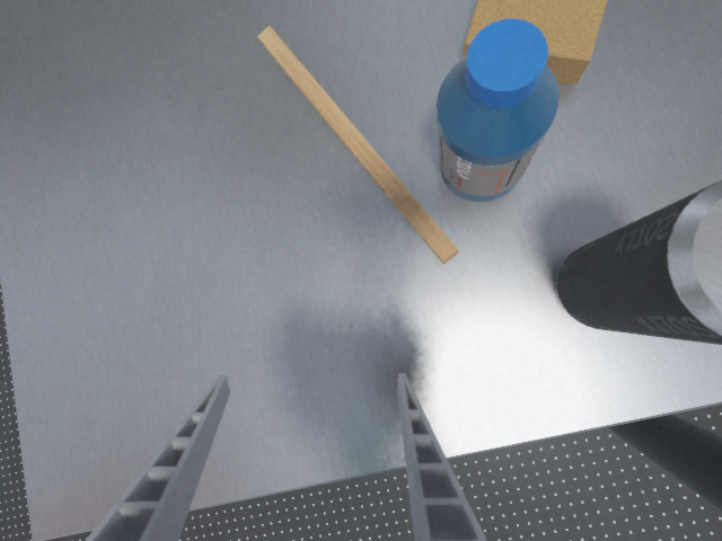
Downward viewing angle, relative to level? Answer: 76°
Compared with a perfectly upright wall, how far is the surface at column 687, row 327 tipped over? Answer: 0°
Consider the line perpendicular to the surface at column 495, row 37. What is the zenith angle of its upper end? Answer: 0°
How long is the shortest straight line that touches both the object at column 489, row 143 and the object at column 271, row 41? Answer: 2.3 cm
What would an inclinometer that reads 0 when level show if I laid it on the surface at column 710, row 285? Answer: 0°
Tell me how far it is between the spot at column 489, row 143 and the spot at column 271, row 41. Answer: 19.7 cm
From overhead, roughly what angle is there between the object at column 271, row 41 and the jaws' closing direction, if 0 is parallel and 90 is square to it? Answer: 53°
